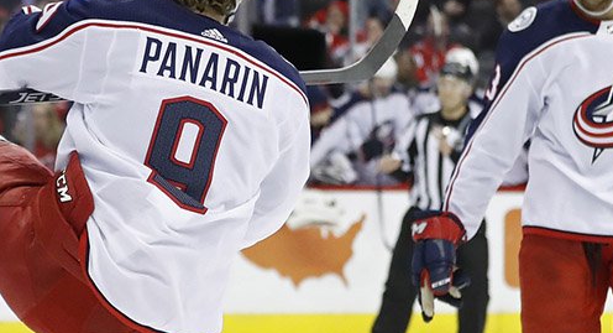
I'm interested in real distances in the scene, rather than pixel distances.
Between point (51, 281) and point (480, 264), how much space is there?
28.5 feet

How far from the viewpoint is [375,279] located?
55.5 feet

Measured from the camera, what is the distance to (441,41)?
17835 millimetres

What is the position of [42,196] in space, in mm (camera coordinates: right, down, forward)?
(-473, 53, 5809)

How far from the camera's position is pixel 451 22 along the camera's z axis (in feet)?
58.8

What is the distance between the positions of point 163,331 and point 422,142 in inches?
343

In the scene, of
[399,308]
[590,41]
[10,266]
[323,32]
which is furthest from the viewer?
[323,32]

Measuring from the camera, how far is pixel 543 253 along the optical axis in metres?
7.46

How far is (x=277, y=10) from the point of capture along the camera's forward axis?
18.5 meters

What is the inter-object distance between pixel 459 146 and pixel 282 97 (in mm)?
8369

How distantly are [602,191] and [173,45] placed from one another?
1890 mm

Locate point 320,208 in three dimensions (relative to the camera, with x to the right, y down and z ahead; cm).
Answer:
(7, 22, 1697)

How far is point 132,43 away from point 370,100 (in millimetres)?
12047

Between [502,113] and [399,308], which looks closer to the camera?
[502,113]

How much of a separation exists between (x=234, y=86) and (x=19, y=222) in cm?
46

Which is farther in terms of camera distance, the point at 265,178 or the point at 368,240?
the point at 368,240

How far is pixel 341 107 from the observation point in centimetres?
1767

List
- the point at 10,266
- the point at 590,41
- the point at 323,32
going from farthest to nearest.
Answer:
the point at 323,32 > the point at 590,41 > the point at 10,266

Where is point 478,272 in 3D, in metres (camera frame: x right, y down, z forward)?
(0.76, 0.47, 14.37)

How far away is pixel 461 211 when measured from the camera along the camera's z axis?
7.82 m

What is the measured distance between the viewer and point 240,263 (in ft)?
54.9

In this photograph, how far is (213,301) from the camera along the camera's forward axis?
6030 mm

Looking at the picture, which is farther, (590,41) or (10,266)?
(590,41)
